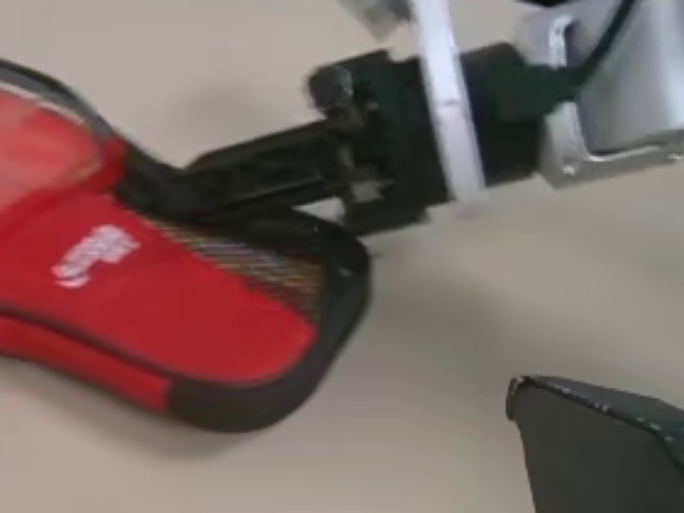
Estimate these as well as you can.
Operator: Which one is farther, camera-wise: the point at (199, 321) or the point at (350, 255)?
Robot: the point at (350, 255)
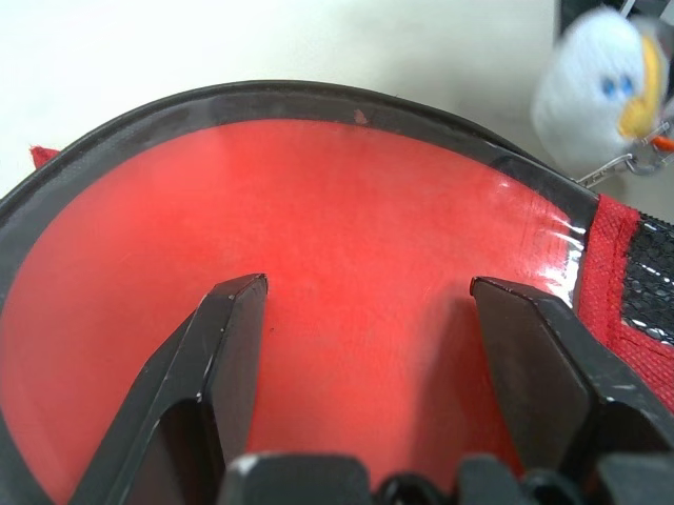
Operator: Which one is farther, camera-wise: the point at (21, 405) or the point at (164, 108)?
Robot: the point at (164, 108)
